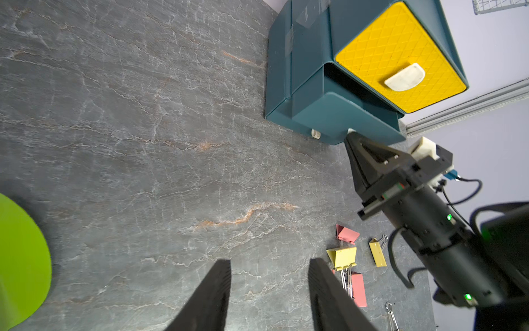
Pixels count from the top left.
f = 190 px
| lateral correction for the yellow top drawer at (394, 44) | right |
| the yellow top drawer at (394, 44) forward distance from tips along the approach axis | 16 centimeters |
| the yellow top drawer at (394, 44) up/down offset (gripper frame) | up 10 centimeters |
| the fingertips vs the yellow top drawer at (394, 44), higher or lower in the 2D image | lower |
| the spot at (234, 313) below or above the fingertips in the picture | below |
